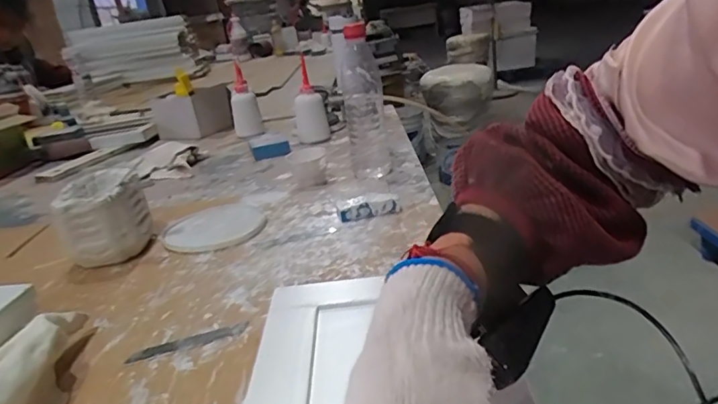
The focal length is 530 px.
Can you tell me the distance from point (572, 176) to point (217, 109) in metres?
1.082

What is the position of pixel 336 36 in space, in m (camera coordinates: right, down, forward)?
(-0.047, -0.346, 1.114)

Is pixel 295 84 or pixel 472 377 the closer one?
pixel 472 377

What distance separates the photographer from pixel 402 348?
0.767 ft

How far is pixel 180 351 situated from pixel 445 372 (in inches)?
10.74

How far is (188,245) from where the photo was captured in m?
0.618

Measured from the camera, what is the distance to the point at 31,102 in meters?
1.557

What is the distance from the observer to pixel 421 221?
0.613 meters

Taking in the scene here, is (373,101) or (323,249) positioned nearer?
(323,249)

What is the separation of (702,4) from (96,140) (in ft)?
4.069

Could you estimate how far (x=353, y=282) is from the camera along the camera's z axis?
1.563 ft

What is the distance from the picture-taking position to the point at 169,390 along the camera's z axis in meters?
0.384

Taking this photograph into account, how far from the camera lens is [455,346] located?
0.236 metres

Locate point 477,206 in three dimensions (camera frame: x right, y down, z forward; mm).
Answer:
(68, 2, 304)

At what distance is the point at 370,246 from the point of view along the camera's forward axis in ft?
1.845

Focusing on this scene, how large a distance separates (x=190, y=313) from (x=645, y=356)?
1.253m

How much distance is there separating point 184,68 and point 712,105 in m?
2.541

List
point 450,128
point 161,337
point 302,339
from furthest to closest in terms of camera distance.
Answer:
point 450,128
point 161,337
point 302,339

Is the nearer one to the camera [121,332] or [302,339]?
[302,339]

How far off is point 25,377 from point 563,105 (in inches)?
14.83

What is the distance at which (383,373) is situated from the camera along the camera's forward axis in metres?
0.229

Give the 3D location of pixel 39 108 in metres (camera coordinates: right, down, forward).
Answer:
(-0.960, -0.282, 1.603)

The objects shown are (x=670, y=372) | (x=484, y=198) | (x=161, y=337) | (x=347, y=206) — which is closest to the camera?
(x=484, y=198)
